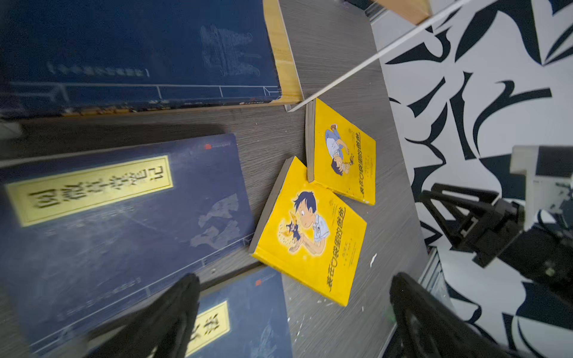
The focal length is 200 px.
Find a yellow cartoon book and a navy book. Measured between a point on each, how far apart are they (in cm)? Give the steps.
Yellow cartoon book: at (309, 233), depth ≈ 30.0 cm
Navy book: at (114, 220), depth ≈ 16.7 cm
Offset in the image plane ≈ 18.0 cm
Depth offset = 30.0 − 16.7 = 13.3 cm
Total distance = √(offset in the image plane² + depth offset²) = √(18.0² + 13.3²) = 22.4 cm
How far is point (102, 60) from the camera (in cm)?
13.0
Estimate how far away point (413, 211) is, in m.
0.593
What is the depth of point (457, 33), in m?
0.506
